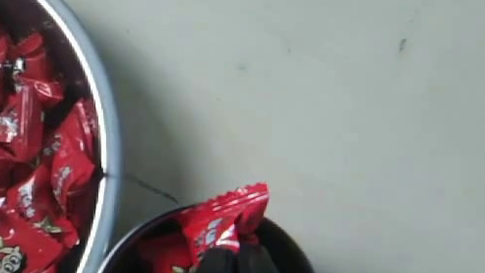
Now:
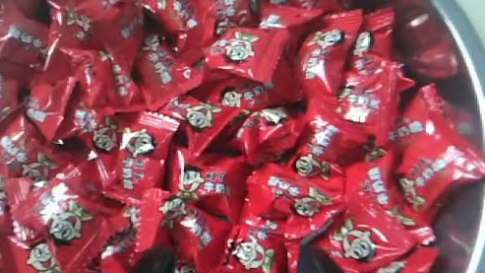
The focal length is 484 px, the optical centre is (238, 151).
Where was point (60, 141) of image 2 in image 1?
out of view
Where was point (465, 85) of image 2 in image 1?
[90, 96]
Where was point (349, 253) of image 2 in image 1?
[1, 271]
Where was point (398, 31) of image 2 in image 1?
[53, 53]
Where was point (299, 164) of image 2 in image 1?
out of view
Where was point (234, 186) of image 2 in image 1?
out of view
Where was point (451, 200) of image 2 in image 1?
[88, 203]
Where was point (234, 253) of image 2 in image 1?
out of view
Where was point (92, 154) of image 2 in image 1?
out of view
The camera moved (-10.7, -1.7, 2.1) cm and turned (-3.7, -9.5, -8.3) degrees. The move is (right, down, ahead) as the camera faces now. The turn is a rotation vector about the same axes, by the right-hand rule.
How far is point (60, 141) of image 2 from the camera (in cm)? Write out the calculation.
Same point in image 1: out of view, so can't triangulate
Depth by eye ≈ 21.5 cm
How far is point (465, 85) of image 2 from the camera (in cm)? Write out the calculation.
Same point in image 1: (90, 96)
Lens distortion: small
With the camera's turn undone = (90, 96) rotated by (3.7, 9.5, 8.3) degrees = (184, 52)
Disparity in x = 184 - 465 = -281 px
Pixels from centre = 184 - 238 = -54 px
Depth = (focal length · move right - pixels from centre · move ahead) / disparity = (484 · (-10.7) - (-54) · 2.1) / (-281) = (-5178.8 - (-113.4)) / (-281) = -5065.4 / (-281) = 18.0 cm
